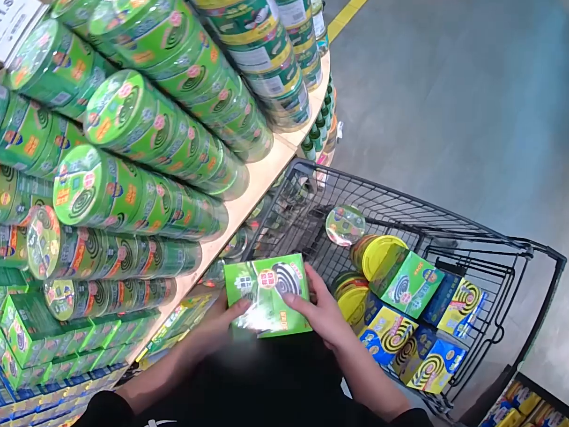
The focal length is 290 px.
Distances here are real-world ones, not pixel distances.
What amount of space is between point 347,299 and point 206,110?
571 mm

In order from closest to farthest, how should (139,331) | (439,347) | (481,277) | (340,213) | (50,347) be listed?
1. (50,347)
2. (439,347)
3. (481,277)
4. (139,331)
5. (340,213)

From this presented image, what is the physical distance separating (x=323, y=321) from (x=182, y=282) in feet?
1.833

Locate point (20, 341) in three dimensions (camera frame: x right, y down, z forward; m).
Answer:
(-0.542, 0.284, 0.365)

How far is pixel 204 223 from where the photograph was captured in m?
0.709

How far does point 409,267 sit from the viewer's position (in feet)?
2.035

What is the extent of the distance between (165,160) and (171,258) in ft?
0.957

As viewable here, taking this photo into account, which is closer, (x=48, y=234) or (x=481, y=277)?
(x=48, y=234)

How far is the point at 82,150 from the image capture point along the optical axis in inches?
14.77

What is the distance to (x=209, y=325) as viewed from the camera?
0.432 m

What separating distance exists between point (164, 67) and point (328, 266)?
0.850 meters

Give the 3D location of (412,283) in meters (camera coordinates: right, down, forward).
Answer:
(0.309, 0.164, 0.623)

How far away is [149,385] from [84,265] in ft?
0.789

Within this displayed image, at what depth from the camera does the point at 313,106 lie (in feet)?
2.721

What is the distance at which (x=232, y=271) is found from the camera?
46.7cm

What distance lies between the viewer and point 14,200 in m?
0.361

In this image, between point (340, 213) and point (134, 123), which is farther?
point (340, 213)

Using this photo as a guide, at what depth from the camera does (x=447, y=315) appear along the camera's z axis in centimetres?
56.5

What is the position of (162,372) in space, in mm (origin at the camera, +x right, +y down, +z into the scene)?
(-187, 261, 384)

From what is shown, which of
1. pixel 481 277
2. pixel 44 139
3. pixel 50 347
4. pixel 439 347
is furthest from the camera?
pixel 481 277

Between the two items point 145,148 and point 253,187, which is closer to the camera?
point 145,148

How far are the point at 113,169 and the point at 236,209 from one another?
48.2cm

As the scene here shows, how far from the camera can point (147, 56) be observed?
33.0 cm
